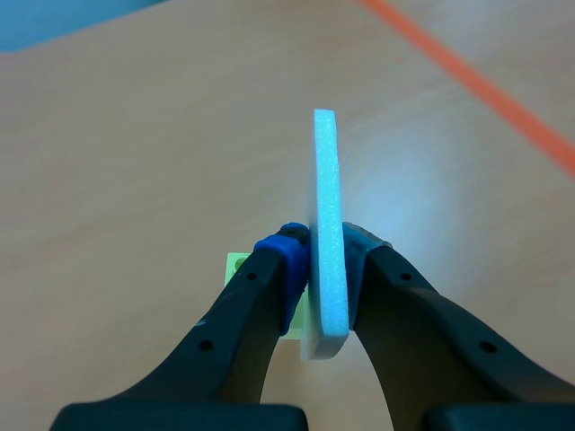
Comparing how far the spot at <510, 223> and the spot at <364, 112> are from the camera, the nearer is the spot at <510, 223>.
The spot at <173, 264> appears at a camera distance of 8 inches.
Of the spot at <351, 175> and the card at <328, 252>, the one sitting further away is the spot at <351, 175>.
